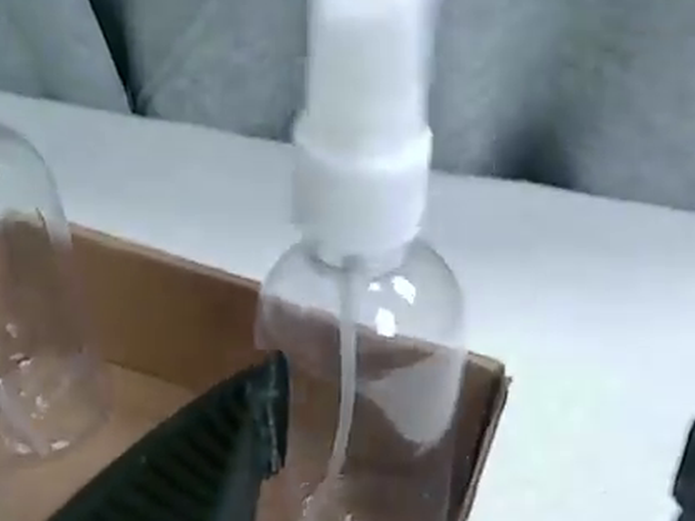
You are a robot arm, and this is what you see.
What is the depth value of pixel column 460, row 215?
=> 36.3cm
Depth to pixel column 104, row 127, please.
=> 41.3cm
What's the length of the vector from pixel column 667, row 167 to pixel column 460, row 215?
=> 10.0cm
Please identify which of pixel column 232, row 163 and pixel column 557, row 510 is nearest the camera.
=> Pixel column 557, row 510
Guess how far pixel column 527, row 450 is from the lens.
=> 24.9cm
